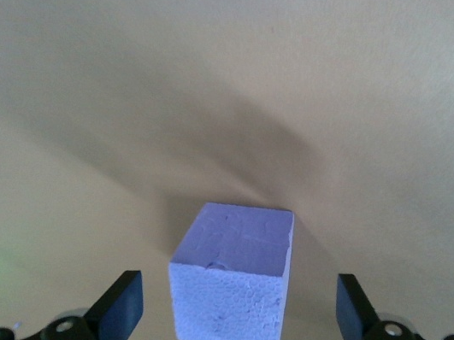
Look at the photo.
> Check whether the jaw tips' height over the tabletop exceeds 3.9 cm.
yes
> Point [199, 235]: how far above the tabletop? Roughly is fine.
Relative to the tabletop, the height of point [199, 235] is 3 cm.
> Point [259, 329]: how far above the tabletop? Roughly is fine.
Point [259, 329] is 6 cm above the tabletop.
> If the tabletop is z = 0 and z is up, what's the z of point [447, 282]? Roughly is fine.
Point [447, 282] is 0 cm above the tabletop.
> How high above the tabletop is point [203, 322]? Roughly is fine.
Relative to the tabletop, the height of point [203, 322] is 6 cm.
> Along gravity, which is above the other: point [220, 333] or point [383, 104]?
Of point [220, 333] and point [383, 104], point [220, 333] is higher.
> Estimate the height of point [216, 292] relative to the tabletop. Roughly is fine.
Point [216, 292] is 6 cm above the tabletop.
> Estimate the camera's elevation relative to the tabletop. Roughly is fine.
The lens's height over the tabletop is 18 cm.
